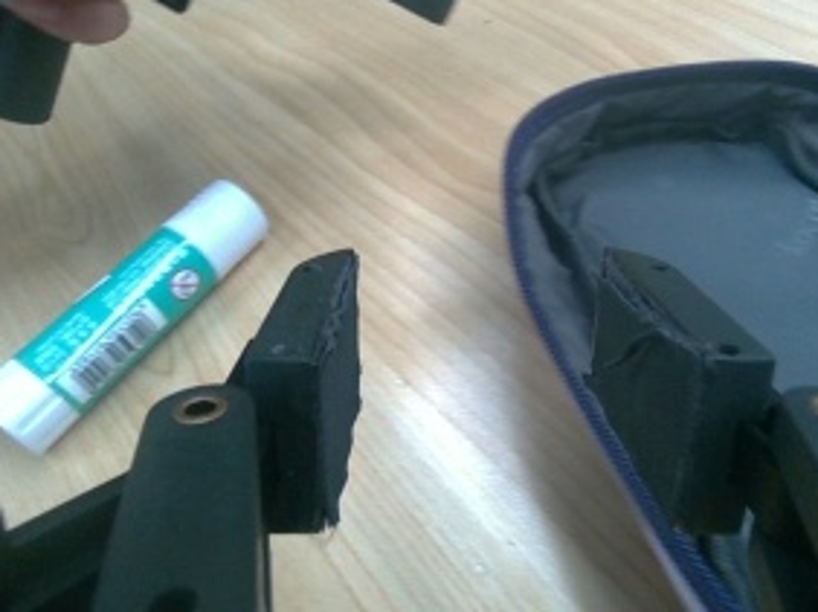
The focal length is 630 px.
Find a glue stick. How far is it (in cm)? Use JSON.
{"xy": [53, 381], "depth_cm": 17.1}
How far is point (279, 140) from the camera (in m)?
0.263
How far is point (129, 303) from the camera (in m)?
0.185
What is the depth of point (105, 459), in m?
0.176
